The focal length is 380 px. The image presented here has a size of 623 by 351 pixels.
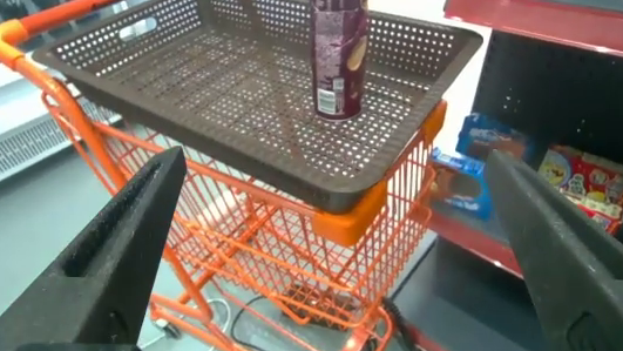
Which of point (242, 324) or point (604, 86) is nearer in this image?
point (604, 86)

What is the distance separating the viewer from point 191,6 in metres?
0.666

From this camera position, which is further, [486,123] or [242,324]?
[242,324]

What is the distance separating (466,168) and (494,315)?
1.606ft

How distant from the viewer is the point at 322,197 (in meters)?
0.362

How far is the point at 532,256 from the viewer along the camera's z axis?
0.345 feet

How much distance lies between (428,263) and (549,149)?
45.5 centimetres

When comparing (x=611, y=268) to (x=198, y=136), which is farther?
(x=198, y=136)

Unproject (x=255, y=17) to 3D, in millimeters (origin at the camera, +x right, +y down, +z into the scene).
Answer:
(-97, -269, 656)

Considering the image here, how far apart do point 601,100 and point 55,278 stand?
823 millimetres

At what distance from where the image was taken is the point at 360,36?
1.420ft

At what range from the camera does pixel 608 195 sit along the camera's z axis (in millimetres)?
708

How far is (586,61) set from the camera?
25.59 inches

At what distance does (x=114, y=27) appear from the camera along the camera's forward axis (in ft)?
1.878

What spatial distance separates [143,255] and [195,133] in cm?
32.9

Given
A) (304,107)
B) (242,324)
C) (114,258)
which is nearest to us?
(114,258)

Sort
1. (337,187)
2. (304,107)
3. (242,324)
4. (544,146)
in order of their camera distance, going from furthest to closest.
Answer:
(242,324)
(544,146)
(304,107)
(337,187)

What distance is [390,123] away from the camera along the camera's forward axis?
1.623 ft

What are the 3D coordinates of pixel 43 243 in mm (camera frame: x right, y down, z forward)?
(-991, 252, 1386)

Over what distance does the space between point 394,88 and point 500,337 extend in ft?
2.419

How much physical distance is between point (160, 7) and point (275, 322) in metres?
0.865

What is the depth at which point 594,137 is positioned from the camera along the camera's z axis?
71.6 cm

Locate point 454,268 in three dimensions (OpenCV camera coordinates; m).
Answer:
(0.391, 0.254, 1.056)
